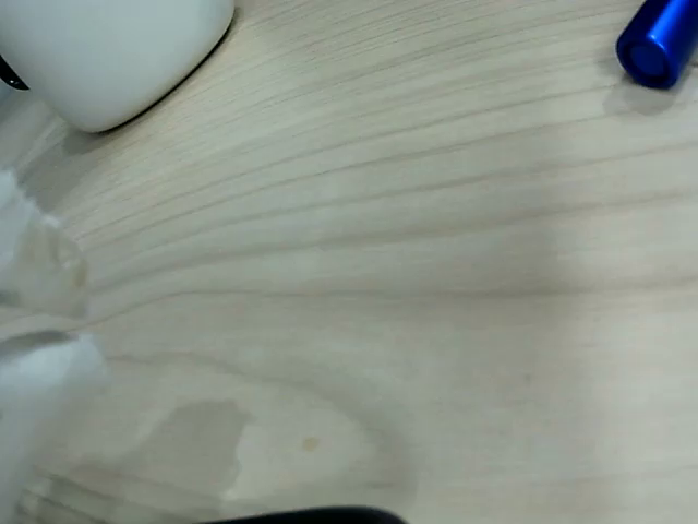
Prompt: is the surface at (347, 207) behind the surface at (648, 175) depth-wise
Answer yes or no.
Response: yes

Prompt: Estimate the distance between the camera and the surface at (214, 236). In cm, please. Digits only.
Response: 12.3

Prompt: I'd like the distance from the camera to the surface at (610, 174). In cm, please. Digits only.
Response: 8.4

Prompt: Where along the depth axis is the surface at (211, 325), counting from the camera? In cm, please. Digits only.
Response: 10.6

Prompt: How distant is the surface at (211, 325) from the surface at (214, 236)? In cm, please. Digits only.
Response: 2.4

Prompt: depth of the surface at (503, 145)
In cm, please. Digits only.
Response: 9.9

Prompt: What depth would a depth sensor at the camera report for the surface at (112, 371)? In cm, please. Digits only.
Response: 11.3

